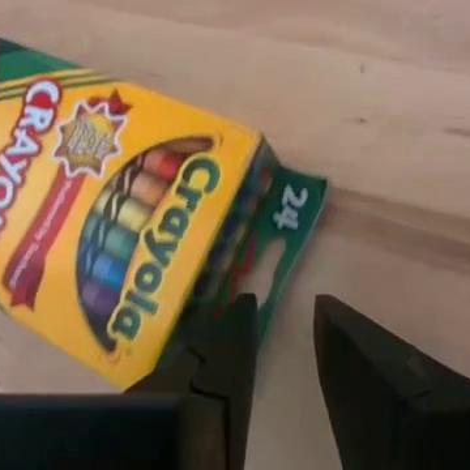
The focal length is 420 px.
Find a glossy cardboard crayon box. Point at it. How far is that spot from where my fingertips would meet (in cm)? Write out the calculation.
Where the fingertips would meet: pixel (293, 309), depth ≈ 10.9 cm
Glossy cardboard crayon box: pixel (86, 206), depth ≈ 11.0 cm
Ahead = object depth − fingertip depth = 11.0 − 10.9 = 0.1 cm
Right of the fingertips ≈ -5.4 cm
Down from the fingertips ≈ -2.6 cm
Straight-line distance = √(ahead² + right² + down²) = √(0.1² + (-5.4)² + (-2.6)²) = 6.0 cm
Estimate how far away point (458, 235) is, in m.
0.113
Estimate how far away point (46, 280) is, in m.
0.110
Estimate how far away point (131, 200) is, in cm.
10.7
